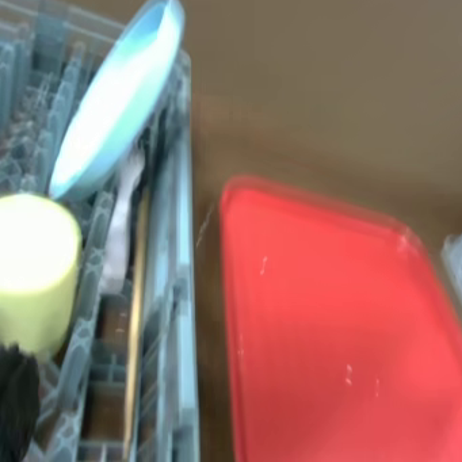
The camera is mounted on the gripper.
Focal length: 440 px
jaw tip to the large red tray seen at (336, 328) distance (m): 0.369
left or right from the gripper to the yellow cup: left
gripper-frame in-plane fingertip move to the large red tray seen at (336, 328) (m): 0.082 to the right, then 0.224 down
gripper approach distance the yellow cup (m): 0.118
